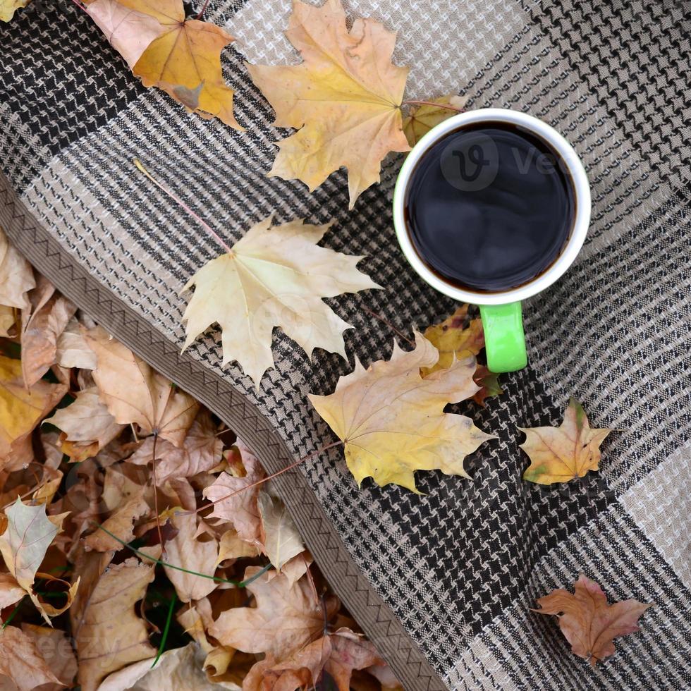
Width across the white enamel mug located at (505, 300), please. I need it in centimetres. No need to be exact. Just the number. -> 8
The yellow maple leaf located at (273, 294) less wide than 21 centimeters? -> yes
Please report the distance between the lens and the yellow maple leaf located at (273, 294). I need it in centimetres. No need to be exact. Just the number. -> 49
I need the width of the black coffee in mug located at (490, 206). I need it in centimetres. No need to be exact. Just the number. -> 8
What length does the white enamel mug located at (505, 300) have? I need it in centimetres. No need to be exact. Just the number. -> 12
